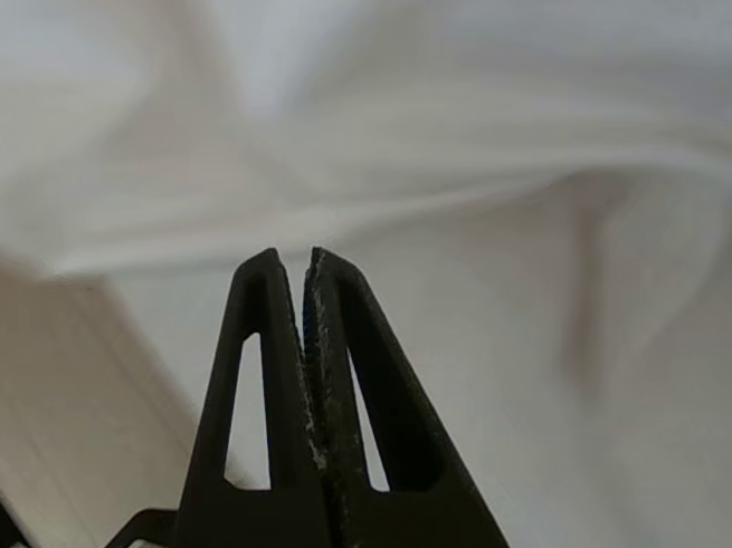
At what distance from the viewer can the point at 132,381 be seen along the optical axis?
100.3 cm

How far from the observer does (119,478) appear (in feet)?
3.241

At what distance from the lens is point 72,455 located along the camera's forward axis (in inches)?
40.97

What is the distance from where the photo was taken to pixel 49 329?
3.627 ft

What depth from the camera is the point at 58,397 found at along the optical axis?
1.073 meters

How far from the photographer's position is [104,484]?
99.8 centimetres
